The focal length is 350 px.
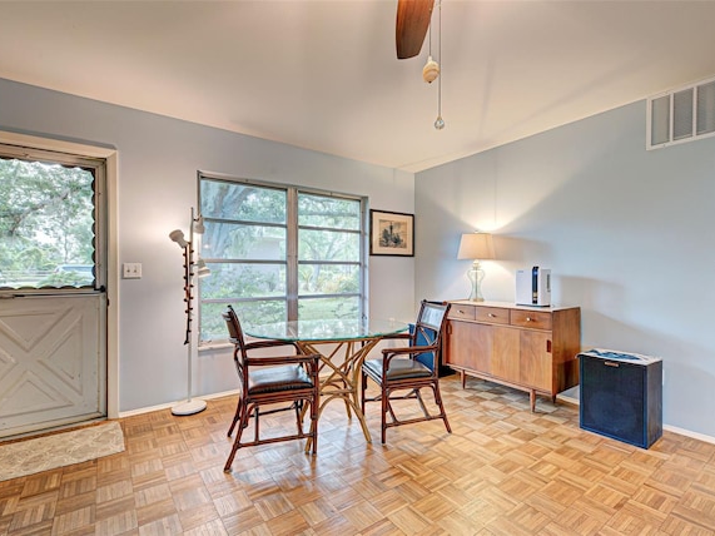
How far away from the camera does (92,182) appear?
2864mm

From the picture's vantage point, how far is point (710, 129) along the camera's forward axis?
2402 millimetres

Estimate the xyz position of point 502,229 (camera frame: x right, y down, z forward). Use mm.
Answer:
(1536, -404, 3691)

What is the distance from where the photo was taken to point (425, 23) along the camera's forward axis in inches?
56.4

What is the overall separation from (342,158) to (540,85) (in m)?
2.21

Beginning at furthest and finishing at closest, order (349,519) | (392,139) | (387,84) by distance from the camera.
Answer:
(392,139), (387,84), (349,519)

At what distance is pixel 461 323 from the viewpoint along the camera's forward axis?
3.51 m

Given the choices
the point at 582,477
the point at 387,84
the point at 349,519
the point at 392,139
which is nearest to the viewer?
the point at 349,519

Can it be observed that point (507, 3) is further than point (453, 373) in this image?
No

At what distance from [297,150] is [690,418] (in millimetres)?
4050

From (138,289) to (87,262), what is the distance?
1.40ft

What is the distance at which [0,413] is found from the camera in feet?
8.32

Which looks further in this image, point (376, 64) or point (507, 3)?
point (376, 64)

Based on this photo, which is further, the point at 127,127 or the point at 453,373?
the point at 453,373

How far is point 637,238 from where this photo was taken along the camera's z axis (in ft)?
8.98

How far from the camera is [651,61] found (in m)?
2.21

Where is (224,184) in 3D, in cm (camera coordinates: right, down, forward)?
(-128, -81, 344)

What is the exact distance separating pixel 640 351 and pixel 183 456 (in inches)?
134

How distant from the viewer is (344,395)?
255 cm

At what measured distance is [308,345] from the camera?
241 cm

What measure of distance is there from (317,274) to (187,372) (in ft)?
5.33

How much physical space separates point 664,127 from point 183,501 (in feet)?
13.1

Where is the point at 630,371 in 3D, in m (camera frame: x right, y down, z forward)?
(1.88, 0.71, 2.39)
